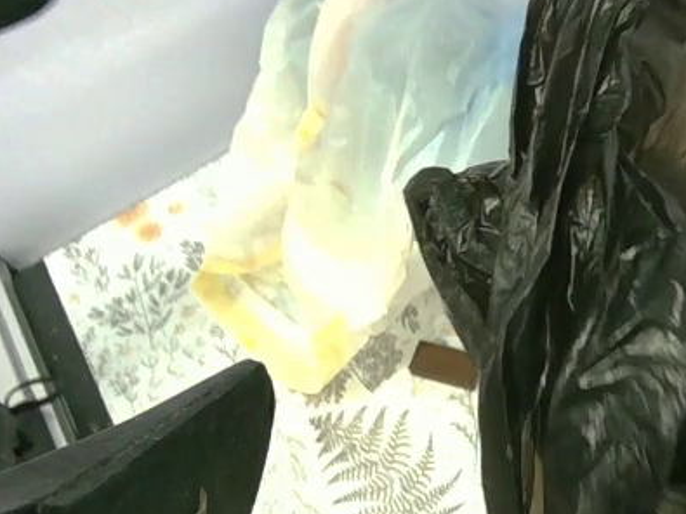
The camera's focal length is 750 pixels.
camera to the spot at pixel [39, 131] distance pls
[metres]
approximately 0.821m
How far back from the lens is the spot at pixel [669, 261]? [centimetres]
approximately 12.7cm
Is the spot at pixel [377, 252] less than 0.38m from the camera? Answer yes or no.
no
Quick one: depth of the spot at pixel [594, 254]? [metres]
approximately 0.133m
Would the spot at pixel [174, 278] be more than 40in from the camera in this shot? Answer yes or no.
no
